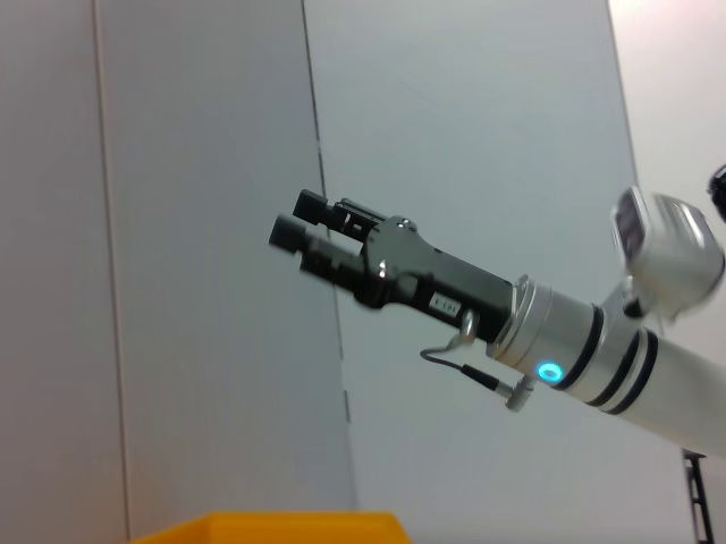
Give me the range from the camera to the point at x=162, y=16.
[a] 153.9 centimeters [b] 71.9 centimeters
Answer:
b
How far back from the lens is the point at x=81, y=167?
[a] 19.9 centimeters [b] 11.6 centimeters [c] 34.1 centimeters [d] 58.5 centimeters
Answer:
d
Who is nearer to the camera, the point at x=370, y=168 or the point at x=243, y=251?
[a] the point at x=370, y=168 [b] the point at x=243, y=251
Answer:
b
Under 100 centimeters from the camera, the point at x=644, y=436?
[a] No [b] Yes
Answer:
b
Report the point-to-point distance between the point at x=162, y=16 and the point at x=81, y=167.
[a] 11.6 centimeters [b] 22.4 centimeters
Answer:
b
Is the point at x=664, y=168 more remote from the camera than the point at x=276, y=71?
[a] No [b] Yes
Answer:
b
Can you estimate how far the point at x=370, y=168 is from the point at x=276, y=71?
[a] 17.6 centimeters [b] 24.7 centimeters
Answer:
a
